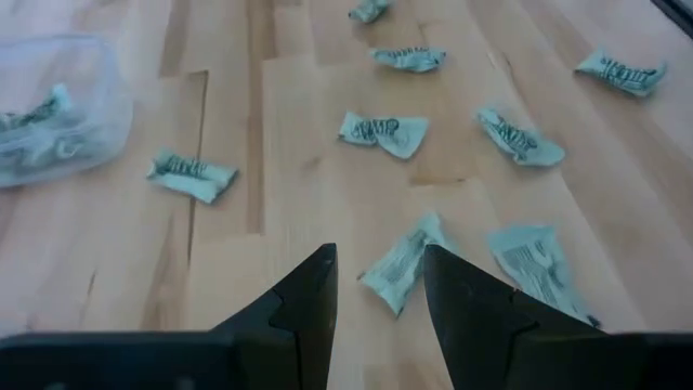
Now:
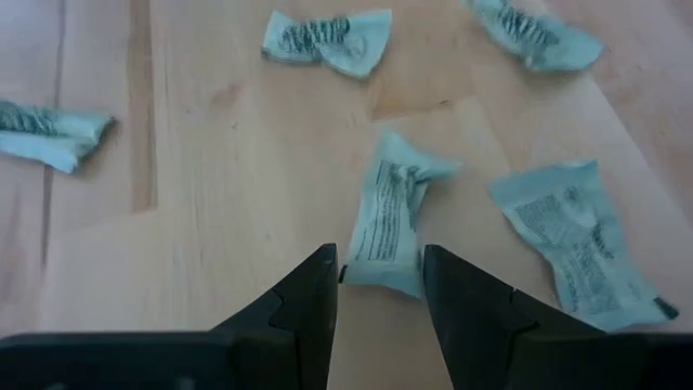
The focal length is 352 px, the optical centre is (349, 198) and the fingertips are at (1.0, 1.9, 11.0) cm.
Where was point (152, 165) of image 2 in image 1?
[261, 204]
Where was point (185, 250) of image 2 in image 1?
[281, 262]
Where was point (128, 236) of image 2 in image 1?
[244, 249]
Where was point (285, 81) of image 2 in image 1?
[353, 157]
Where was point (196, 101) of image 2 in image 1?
[292, 164]
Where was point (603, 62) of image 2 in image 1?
[566, 162]
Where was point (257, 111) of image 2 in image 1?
[333, 175]
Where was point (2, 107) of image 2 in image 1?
[171, 158]
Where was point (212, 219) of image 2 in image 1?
[300, 243]
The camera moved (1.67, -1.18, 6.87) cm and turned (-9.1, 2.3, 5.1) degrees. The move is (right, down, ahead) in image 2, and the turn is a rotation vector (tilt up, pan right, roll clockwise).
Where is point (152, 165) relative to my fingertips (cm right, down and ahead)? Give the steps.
In image 1: (261, 204)
Lens distortion: small
Corrected for the turn = (261, 204) rotated by (9.1, -2.3, -5.1) degrees = (243, 156)
Shift in x = 243 − 152 = 91 px
Pixels from centre = 243 − 349 = -106 px
Depth = (focal length × move right − pixels from centre × move ahead) / shift = (352 × 1.67 − (-106) × 6.87) / 91 = (587.84 − (-728.22)) / 91 = 1316.06 / 91 = 14.5 cm
Right of the camera = (x − centre x) × depth / focal length = (152 − 349) × 14.5 / 352 = -8.1 cm
Down from the camera = (y − centre y) × depth / focal length = (165 − 198) × 14.5 / 352 = -1.4 cm
From the fingertips = (right, down, depth) − fingertips = (-8.1, -1.4, 14.5) − (1.0, 1.9, 11.0) = (-9.1, -3.3, 3.5) cm
If I closed now, would that point be between the fingertips? no
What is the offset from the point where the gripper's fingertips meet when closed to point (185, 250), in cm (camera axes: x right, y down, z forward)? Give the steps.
In image 1: (281, 262)
Lens distortion: small
Corrected for the turn = (281, 262) rotated by (9.1, -2.3, -5.1) degrees = (271, 212)
Shift in x = 271 − 185 = 86 px
Pixels from centre = 271 − 349 = -78 px
Depth = (focal length × move right − pixels from centre × move ahead) / shift = (352 × 1.67 − (-78) × 6.87) / 86 = (587.84 − (-535.86)) / 86 = 1123.7 / 86 = 13.1 cm
Right of the camera = (x − centre x) × depth / focal length = (185 − 349) × 13.1 / 352 = -6.1 cm
Down from the camera = (y − centre y) × depth / focal length = (250 − 198) × 13.1 / 352 = 1.9 cm
From the fingertips = (right, down, depth) − fingertips = (-6.1, 1.9, 13.1) − (1.0, 1.9, 11.0) = (-7.1, 0.0, 2.1) cm
If I closed now, would that point be between the fingertips? no
